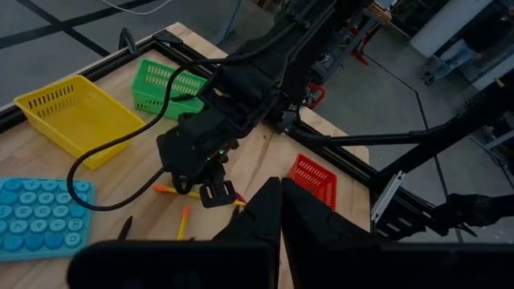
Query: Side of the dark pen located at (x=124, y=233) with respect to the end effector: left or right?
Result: left
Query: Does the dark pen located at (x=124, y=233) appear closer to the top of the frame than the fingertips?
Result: No
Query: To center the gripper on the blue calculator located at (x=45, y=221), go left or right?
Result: left
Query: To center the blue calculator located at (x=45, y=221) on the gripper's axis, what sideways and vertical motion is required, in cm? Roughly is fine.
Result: 29 left / 15 down
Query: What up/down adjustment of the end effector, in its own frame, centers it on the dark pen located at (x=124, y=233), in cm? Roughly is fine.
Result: 20 down
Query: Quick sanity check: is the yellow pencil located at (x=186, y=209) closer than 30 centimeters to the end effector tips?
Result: No
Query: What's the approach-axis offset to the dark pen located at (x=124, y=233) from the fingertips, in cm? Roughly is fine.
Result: 22
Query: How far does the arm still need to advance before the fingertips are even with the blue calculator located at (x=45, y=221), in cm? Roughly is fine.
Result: 18
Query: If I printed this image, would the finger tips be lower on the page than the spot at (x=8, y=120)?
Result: Yes
